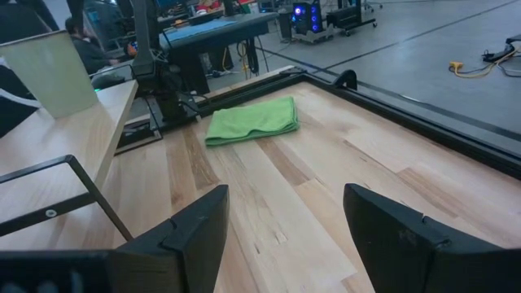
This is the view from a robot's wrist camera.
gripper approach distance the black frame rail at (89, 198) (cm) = 9
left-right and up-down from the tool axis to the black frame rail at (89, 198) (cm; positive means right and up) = -15, -6
